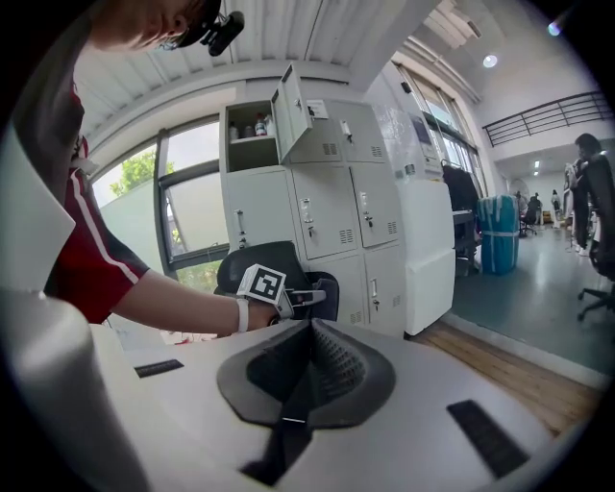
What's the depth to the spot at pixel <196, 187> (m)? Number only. 1.223
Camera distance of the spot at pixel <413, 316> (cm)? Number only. 80.2
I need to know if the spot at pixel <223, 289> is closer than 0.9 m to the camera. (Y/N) Y
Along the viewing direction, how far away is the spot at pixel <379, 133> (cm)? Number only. 73.0
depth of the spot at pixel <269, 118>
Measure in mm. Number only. 688
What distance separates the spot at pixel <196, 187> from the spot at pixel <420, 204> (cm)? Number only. 196.3
